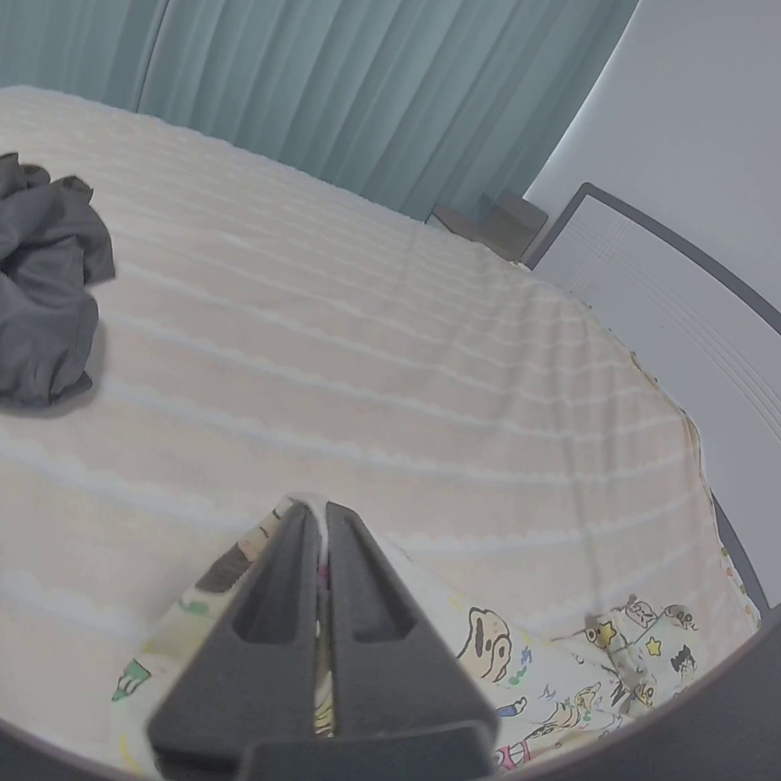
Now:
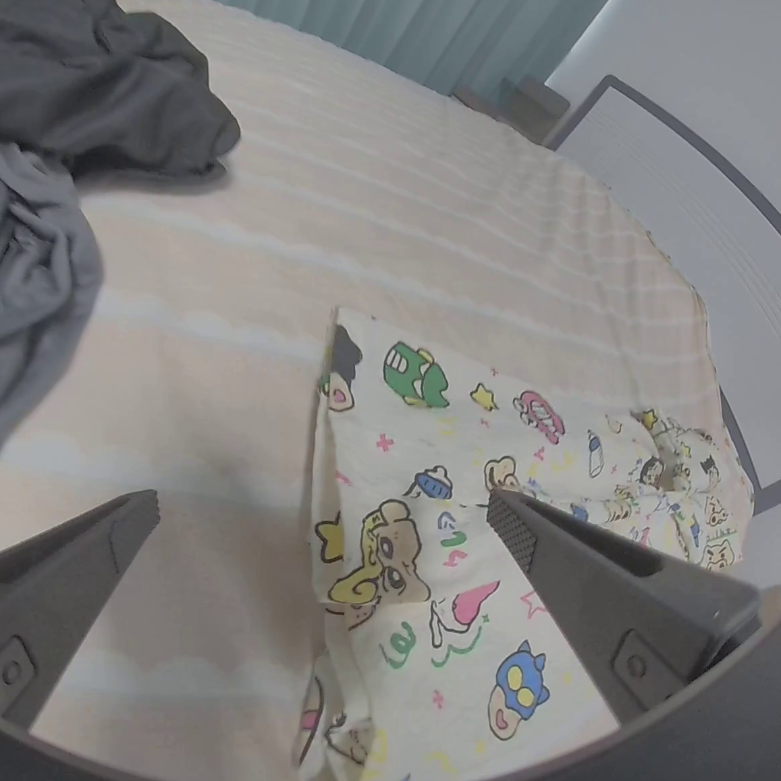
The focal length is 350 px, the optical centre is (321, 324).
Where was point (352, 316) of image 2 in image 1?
[175, 582]
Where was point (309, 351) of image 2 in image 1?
[118, 623]
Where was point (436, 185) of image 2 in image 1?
[366, 357]
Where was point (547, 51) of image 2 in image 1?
[525, 163]
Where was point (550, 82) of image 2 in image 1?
[528, 195]
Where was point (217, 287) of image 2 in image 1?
[40, 541]
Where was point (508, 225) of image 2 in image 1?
[454, 391]
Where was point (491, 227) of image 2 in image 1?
[427, 404]
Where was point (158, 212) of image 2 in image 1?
[7, 442]
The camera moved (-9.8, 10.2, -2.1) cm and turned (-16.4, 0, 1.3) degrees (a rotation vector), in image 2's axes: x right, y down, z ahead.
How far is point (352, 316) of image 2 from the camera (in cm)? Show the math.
Match in image 1: (175, 582)
Lens distortion: too large to triangulate
Depth by eye ≈ 21.0 cm
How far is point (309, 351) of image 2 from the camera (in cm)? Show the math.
Match in image 1: (118, 623)
Lens distortion: too large to triangulate
Depth by eye ≈ 19.4 cm
